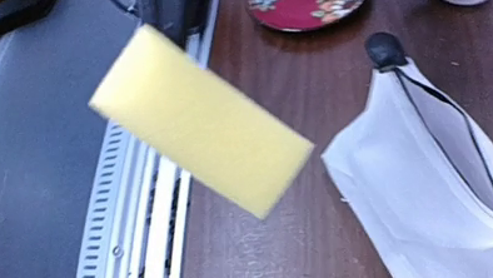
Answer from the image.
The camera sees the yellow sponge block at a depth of 12.4 cm.
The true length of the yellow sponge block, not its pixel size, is 6.7 cm.
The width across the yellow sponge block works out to 2.9 cm.
